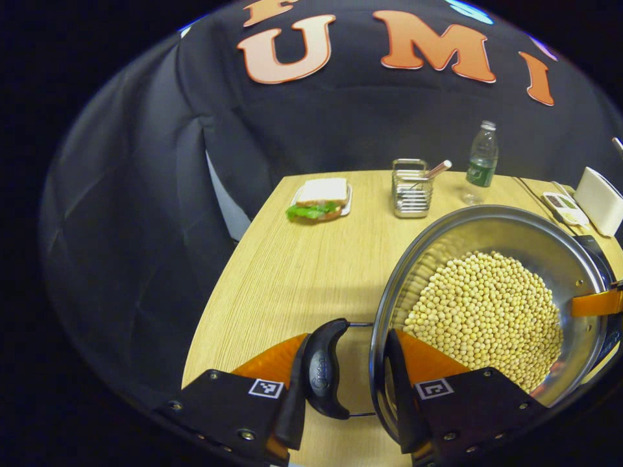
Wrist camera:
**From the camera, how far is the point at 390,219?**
about 12.0 in

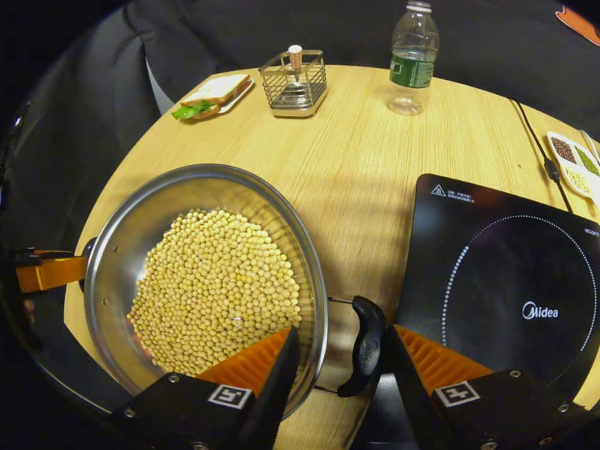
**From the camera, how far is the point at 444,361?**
about 3.2 in

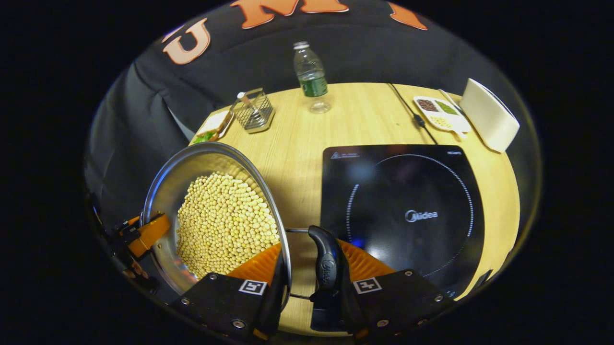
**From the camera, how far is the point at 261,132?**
about 14.9 in

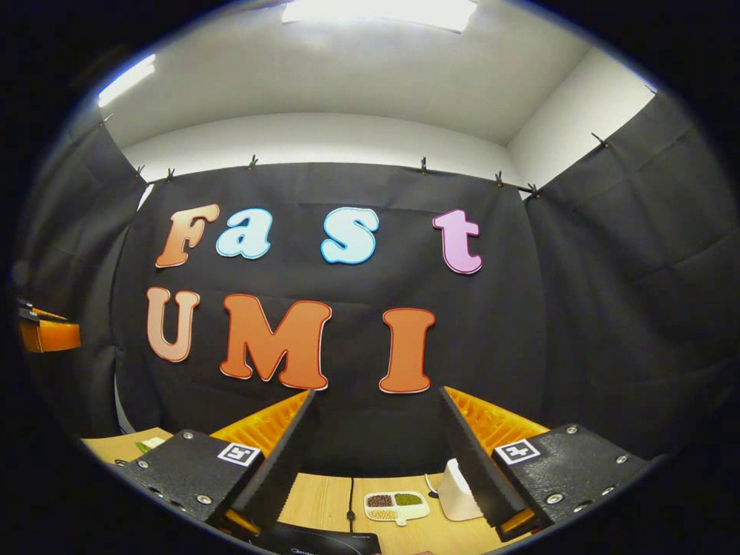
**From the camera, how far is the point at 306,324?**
about 24.6 in

